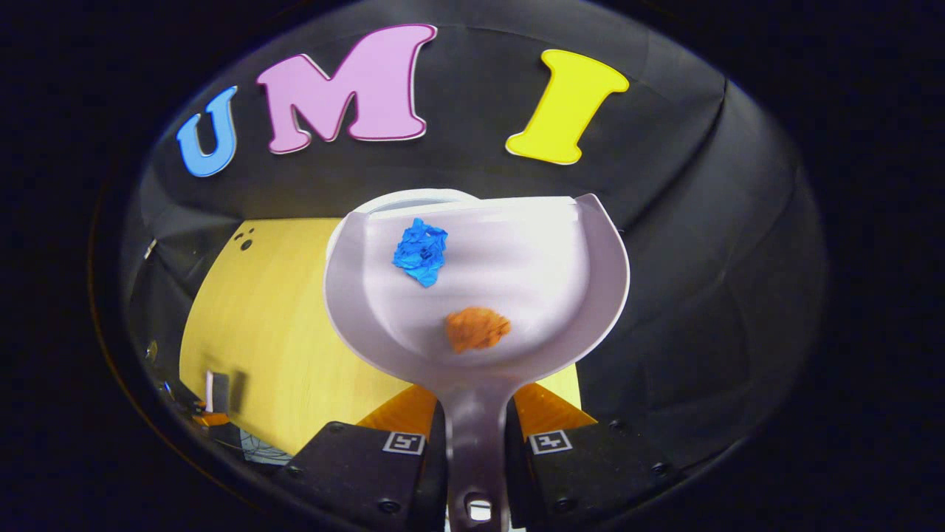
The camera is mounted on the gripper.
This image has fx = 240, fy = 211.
Input: Checking: how far is the orange crumpled scrap at (478, 329) from my camera right now, in cm? Leave out the unit.
Output: 15.4
Input: Ignore everything else; how wide is the orange crumpled scrap at (478, 329), in cm? Leave out the unit.
Output: 4.4
Input: What's the camera depth reading for the dustpan, in cm? Leave out the unit.
Output: 15.9
Input: How far does the blue crumpled scrap at (421, 251) lie from the point of view of this shot, in cm? Leave out the unit.
Output: 17.4
